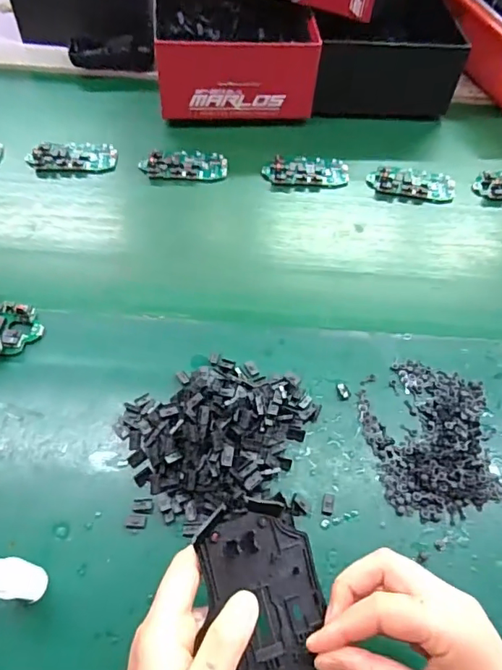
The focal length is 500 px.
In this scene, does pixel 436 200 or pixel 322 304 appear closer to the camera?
pixel 322 304

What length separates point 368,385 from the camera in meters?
0.416

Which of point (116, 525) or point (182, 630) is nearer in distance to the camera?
point (182, 630)

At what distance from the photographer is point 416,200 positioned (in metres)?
0.570

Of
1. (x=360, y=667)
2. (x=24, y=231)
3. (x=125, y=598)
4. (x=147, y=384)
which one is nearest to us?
(x=360, y=667)

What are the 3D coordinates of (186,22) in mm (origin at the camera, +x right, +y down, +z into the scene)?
(-88, -430, 682)

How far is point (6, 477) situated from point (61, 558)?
0.248 ft

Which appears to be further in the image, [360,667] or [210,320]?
[210,320]

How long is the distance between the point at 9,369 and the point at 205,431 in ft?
0.577

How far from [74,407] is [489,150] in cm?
62.4

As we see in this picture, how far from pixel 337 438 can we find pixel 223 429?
91 millimetres

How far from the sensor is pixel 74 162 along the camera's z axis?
56.1 cm

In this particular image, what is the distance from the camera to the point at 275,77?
580mm

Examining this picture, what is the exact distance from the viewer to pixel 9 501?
1.162 feet

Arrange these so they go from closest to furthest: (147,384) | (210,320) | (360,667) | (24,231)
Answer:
(360,667), (147,384), (210,320), (24,231)

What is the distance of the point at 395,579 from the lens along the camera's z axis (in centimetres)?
27.2

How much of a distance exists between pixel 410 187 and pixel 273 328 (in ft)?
0.835

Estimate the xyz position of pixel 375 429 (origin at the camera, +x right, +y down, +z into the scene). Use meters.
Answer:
(0.099, 0.075, 0.396)

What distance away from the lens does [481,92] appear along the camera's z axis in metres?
0.676

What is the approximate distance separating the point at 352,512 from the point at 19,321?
315 millimetres

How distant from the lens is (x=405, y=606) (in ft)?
0.829

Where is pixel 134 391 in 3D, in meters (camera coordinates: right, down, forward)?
(-0.094, 0.045, 0.401)

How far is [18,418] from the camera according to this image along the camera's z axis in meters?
0.386
